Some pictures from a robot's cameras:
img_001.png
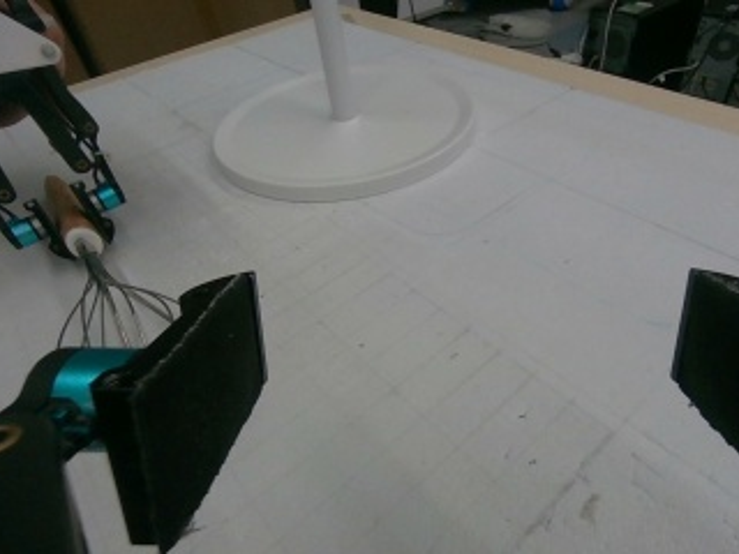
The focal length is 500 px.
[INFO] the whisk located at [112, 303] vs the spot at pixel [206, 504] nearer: spot at pixel [206, 504]
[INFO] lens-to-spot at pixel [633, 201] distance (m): 0.290
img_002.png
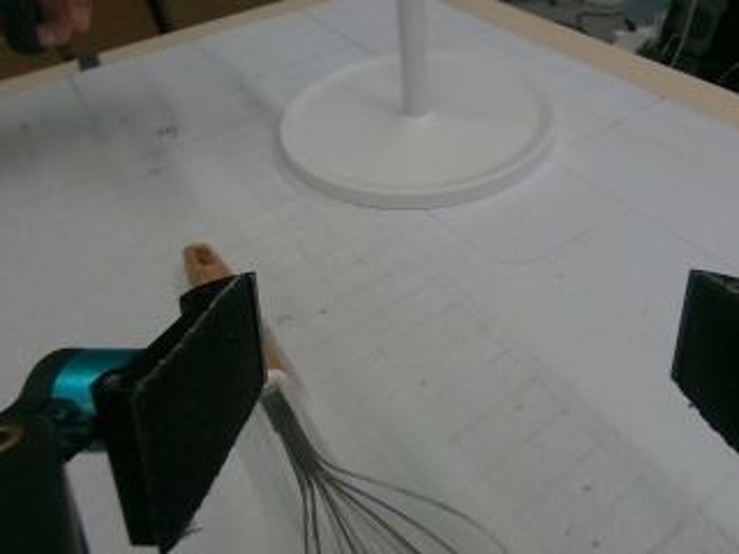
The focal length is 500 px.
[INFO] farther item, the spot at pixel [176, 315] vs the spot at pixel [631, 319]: spot at pixel [176, 315]
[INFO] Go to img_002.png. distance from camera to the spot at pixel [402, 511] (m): 0.193
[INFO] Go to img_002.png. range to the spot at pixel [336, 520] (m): 0.195
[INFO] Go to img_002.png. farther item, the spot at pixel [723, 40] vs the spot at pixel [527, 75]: spot at pixel [723, 40]
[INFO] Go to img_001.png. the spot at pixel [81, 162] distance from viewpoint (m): 0.306
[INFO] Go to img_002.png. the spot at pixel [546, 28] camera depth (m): 0.493
